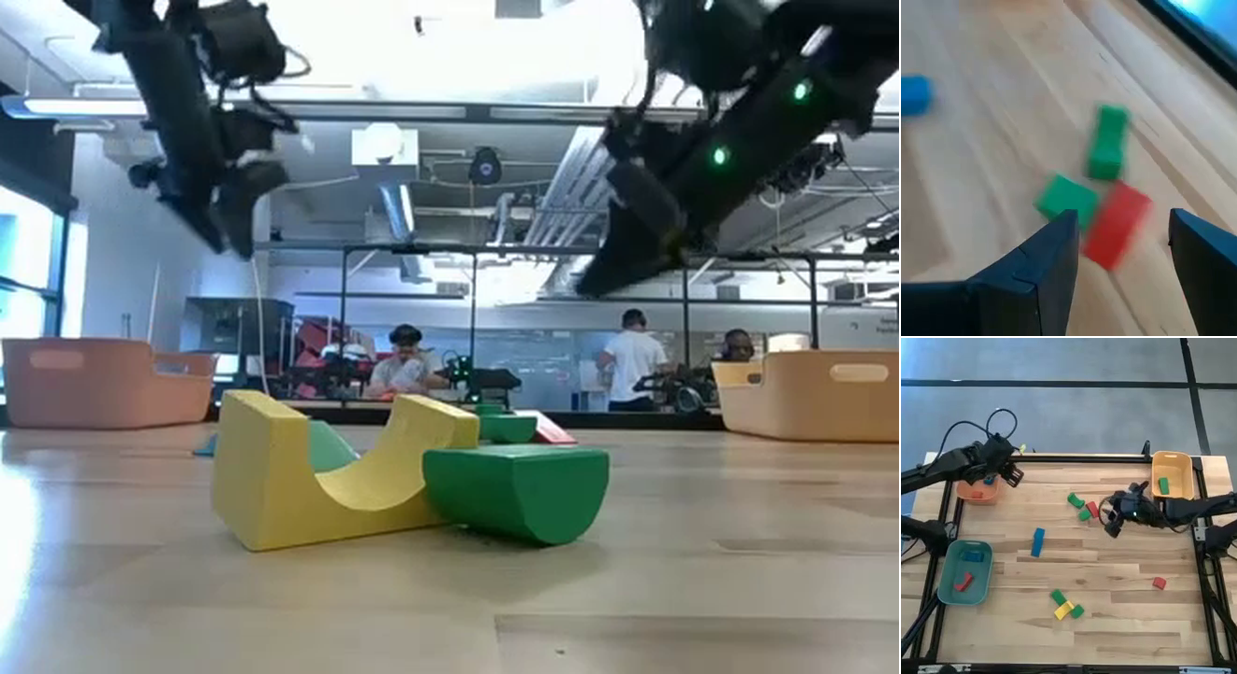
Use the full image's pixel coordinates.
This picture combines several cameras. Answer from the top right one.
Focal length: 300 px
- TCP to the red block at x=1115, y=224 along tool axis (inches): 3.8
